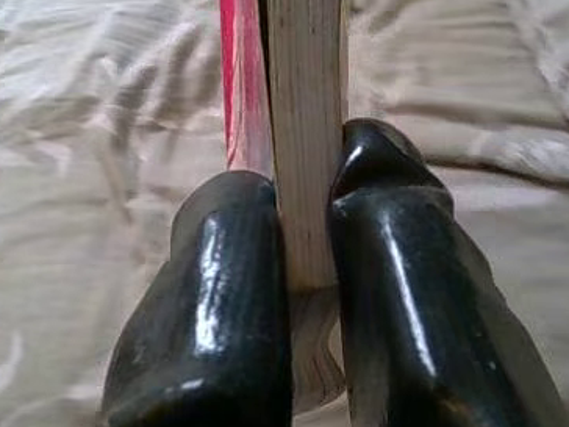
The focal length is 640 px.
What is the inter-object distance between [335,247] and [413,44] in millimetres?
277

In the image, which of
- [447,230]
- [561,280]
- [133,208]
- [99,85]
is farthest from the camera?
[99,85]

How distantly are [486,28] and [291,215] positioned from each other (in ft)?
0.940

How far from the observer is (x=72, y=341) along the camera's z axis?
24.8cm

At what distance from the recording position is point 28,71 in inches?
13.98

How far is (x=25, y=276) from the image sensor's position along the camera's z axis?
10.60 inches

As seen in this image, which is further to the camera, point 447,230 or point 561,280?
point 561,280

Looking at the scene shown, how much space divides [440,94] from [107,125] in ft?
0.545

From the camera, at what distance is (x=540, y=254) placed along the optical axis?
241 mm

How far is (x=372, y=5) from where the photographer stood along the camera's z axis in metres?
0.361

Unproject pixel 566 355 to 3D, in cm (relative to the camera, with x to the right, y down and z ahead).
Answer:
(10.1, 5.1, 21.9)

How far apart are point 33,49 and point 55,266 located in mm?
162

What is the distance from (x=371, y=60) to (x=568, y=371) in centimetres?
18.6

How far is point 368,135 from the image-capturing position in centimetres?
8.0

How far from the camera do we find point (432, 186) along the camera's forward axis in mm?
79

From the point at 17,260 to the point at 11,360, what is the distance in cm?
4.8

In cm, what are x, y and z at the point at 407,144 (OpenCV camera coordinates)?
(1.7, -0.9, 8.4)

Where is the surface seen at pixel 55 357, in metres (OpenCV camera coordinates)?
(-0.089, 0.056, 0.245)

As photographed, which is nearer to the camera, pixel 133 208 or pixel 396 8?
pixel 133 208

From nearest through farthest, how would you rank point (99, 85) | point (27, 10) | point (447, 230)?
1. point (447, 230)
2. point (99, 85)
3. point (27, 10)

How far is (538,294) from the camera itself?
0.761 feet

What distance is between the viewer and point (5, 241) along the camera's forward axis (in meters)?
0.282

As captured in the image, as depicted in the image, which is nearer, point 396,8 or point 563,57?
point 563,57
